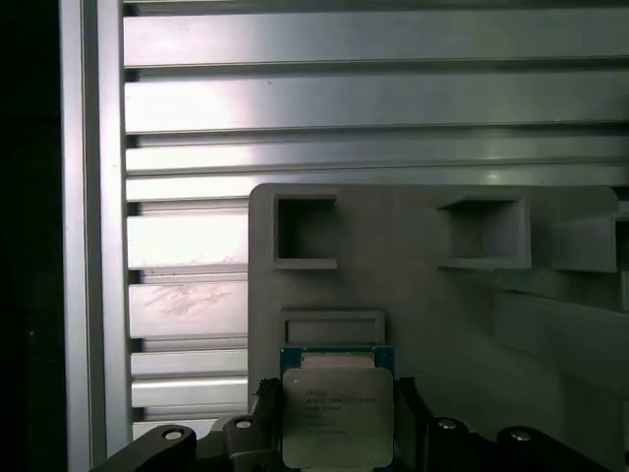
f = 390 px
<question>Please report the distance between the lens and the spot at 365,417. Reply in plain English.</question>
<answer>About 14.9 centimetres.</answer>
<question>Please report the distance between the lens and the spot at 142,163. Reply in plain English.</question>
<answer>About 22.9 centimetres.</answer>
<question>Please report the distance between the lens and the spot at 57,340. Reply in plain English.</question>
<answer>About 104.4 centimetres.</answer>
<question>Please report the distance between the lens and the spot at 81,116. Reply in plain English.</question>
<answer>About 22.7 centimetres.</answer>
